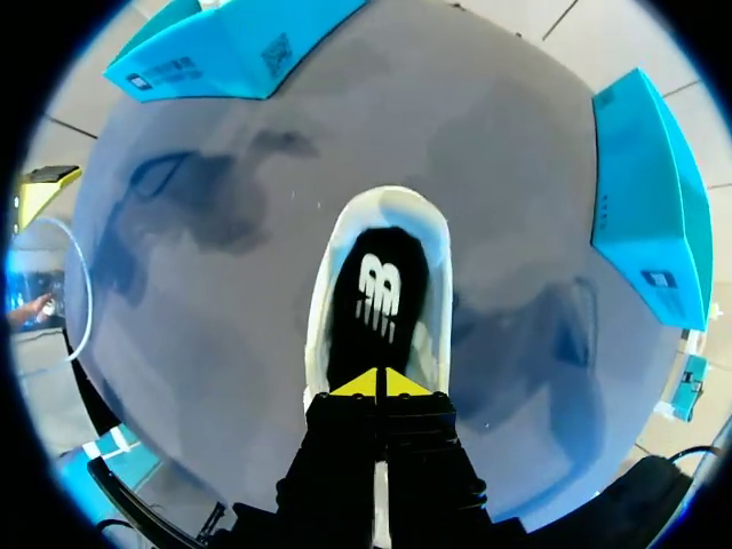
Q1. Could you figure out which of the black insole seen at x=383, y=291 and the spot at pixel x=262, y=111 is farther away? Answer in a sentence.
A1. Between the black insole seen at x=383, y=291 and the spot at pixel x=262, y=111, the one lying at greater depth is the spot at pixel x=262, y=111.

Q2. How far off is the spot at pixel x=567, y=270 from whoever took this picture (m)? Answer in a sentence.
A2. The camera is separated from the spot at pixel x=567, y=270 by 0.210 meters.

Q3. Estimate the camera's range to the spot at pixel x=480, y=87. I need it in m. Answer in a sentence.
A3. From where the picture was taken, the spot at pixel x=480, y=87 is about 0.194 meters away.

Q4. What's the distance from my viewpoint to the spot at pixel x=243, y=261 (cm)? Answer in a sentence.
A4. From the lens, the spot at pixel x=243, y=261 is about 19.8 centimeters away.

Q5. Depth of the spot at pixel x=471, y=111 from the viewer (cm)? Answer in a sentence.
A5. Relative to the camera, the spot at pixel x=471, y=111 sits at a depth of 19.6 centimeters.

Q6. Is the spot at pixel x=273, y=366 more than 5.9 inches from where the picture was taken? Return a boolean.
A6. True

